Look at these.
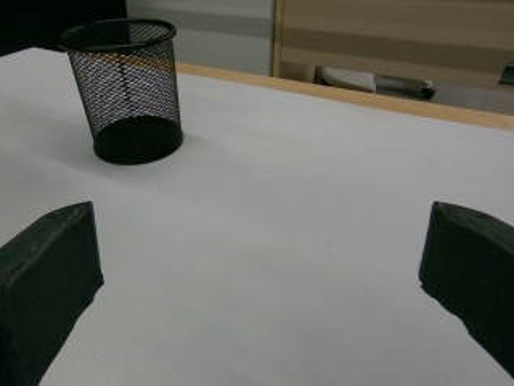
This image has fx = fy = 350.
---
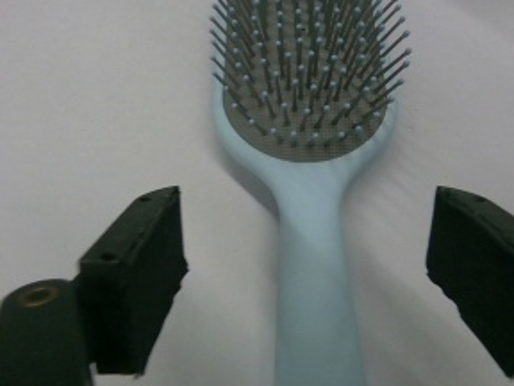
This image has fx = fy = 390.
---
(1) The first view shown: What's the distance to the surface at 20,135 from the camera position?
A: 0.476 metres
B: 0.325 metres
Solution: B: 0.325 metres
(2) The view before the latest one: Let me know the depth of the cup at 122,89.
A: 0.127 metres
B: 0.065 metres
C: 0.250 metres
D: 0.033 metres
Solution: C: 0.250 metres
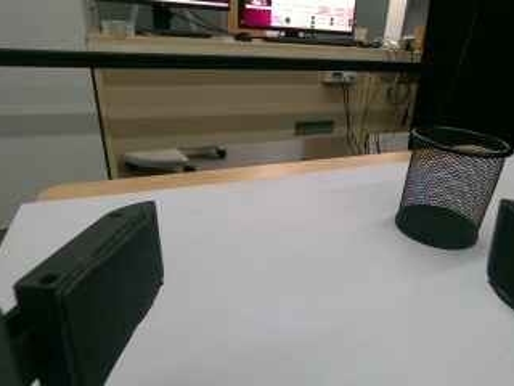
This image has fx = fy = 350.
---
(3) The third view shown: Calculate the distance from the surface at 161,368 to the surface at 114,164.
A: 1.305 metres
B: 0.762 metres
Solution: A: 1.305 metres
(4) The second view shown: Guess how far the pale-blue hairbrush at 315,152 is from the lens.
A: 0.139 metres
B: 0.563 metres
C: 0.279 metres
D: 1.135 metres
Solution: A: 0.139 metres
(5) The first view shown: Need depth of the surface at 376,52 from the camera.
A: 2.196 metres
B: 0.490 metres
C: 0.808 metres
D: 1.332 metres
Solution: D: 1.332 metres
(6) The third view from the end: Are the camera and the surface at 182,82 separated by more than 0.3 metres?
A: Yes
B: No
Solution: A: Yes
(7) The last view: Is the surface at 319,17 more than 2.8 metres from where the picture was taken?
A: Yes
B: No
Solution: B: No
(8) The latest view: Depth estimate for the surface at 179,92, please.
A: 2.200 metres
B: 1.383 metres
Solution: B: 1.383 metres
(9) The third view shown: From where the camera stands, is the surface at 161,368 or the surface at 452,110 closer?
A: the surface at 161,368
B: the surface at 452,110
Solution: A: the surface at 161,368
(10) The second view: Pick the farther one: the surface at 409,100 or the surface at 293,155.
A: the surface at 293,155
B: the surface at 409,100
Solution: B: the surface at 409,100
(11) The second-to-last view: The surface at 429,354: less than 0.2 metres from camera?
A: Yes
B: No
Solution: A: Yes
